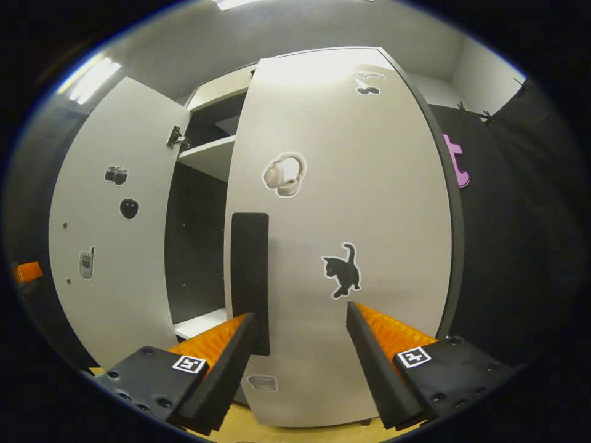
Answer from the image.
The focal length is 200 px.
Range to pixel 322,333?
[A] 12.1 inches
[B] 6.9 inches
B
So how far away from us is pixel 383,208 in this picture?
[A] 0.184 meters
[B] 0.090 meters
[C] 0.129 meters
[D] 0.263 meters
A
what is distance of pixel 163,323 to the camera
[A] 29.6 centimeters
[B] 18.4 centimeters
A
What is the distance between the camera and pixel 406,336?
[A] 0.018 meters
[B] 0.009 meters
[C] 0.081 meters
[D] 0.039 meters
C
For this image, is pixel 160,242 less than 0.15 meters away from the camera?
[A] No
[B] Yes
A
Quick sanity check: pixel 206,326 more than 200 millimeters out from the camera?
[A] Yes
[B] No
A
